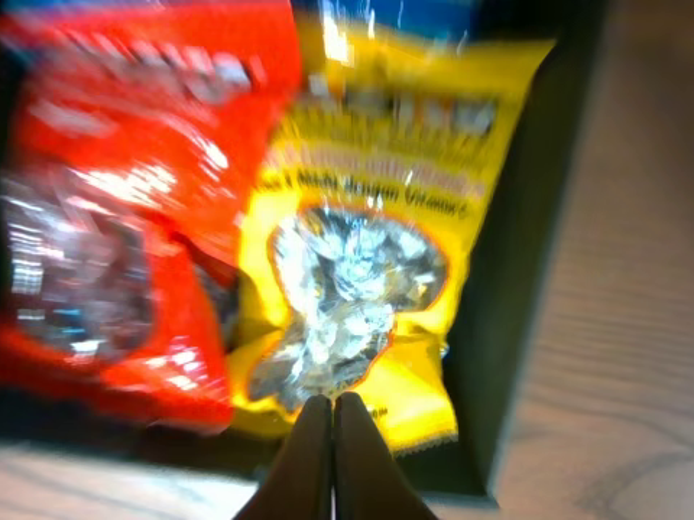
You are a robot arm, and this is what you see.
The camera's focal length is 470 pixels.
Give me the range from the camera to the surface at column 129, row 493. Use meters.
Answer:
approx. 0.231 m
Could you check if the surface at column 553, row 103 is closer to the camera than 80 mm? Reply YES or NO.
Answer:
NO
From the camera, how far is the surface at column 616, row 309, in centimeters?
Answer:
approx. 23.0 cm
